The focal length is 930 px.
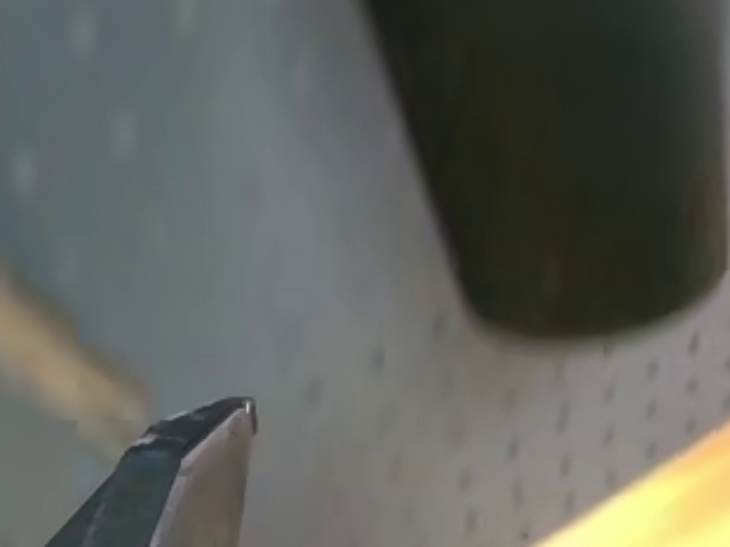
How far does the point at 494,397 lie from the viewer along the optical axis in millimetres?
333

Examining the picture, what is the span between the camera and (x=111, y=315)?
246 millimetres

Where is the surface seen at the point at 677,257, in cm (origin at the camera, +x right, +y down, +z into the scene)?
(6.1, -0.4, 17.9)

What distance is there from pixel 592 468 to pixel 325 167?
197 mm

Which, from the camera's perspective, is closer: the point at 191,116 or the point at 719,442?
the point at 191,116

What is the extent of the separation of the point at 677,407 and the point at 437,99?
0.269m

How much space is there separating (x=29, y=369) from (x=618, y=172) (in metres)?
0.138

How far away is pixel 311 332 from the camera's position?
0.280m

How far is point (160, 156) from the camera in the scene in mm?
236

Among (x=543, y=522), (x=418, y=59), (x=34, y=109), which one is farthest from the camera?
(x=543, y=522)

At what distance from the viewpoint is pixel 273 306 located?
0.883ft

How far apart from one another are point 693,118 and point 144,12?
4.92 inches

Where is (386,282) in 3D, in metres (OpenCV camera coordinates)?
(0.006, 0.003, 0.287)

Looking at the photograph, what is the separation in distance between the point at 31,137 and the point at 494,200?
10.8 cm

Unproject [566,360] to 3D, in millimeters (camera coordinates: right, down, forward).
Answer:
(76, 32, 345)

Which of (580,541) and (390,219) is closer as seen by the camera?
(390,219)

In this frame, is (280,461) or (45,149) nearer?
(45,149)

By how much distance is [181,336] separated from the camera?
0.258 metres

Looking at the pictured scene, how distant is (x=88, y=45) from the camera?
0.218 metres

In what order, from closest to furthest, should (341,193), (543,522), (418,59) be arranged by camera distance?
1. (418,59)
2. (341,193)
3. (543,522)

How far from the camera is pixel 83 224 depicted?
0.765 feet

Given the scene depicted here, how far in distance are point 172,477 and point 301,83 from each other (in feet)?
0.536

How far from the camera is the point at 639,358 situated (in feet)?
1.206
